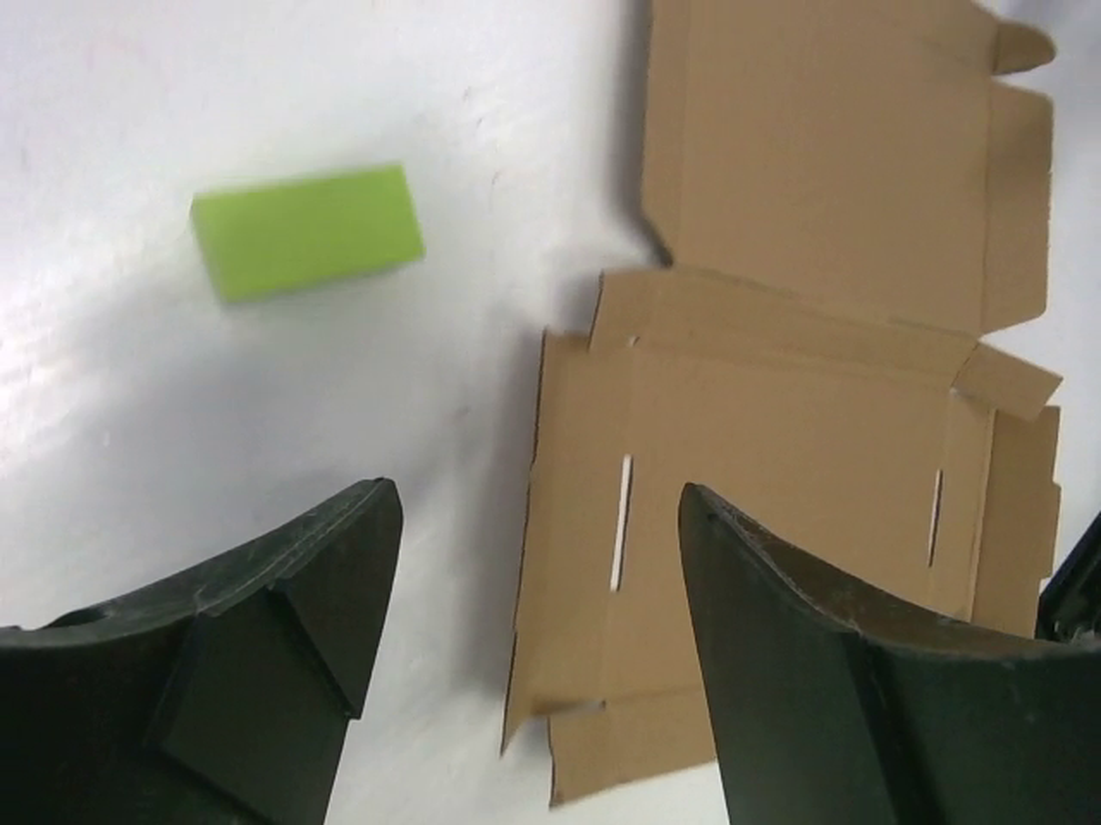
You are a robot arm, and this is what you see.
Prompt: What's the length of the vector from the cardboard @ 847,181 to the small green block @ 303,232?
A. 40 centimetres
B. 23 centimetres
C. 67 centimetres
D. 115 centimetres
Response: B

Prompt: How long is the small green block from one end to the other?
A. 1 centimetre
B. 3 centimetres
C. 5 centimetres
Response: C

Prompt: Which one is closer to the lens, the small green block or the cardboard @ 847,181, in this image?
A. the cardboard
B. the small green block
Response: B

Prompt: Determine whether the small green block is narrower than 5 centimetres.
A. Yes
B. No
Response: A

